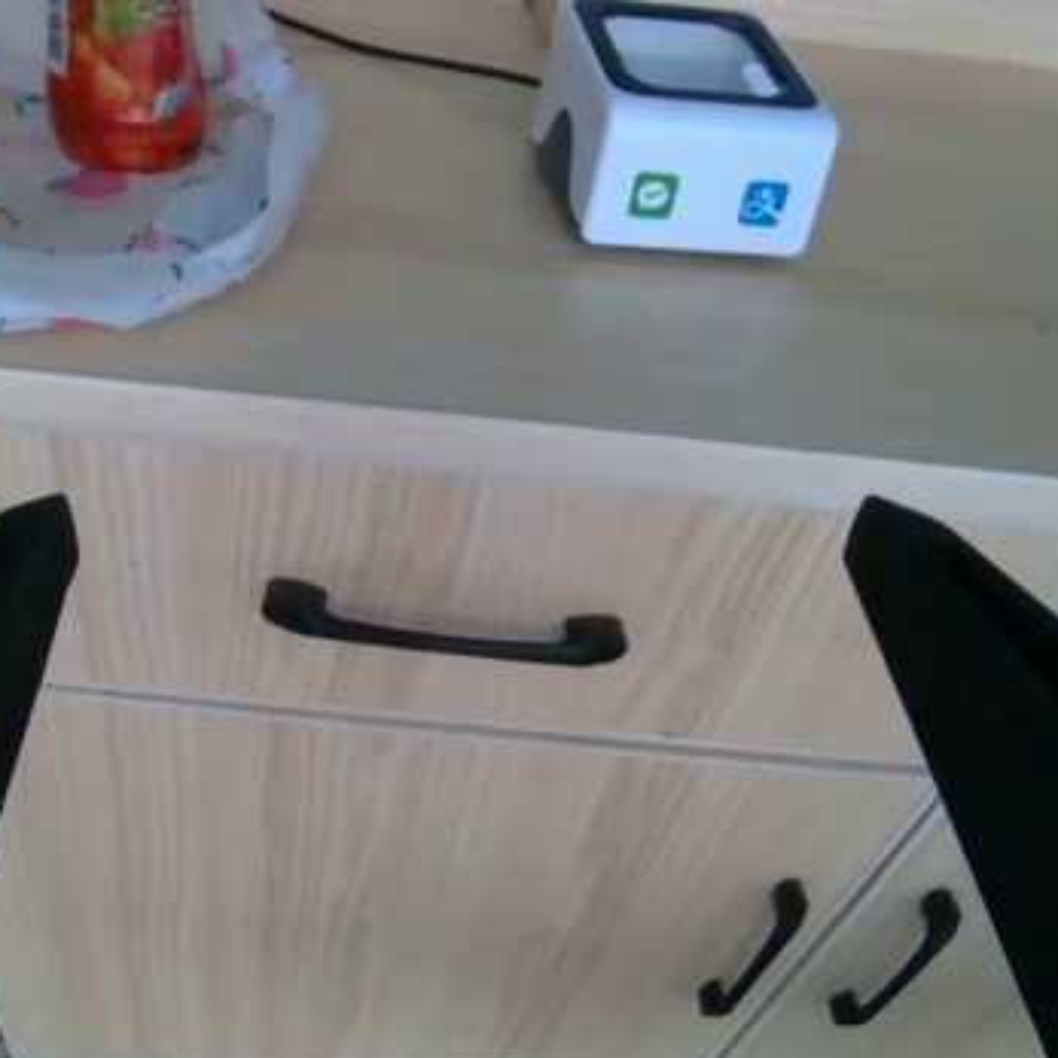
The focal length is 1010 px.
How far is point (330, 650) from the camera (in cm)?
37.7
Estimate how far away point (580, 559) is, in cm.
34.1
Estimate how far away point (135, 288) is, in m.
0.306
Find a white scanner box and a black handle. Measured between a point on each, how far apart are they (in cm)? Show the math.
White scanner box: pixel (684, 126), depth: about 37.1 cm
Black handle: pixel (589, 644), depth: about 35.2 cm
Offset across the image: about 19.5 cm
Depth offset = 37.1 - 35.2 = 1.9 cm
Distance = sqrt(offset across the image^2 + depth offset^2) = sqrt(19.5^2 + 1.9^2) = 19.6 cm
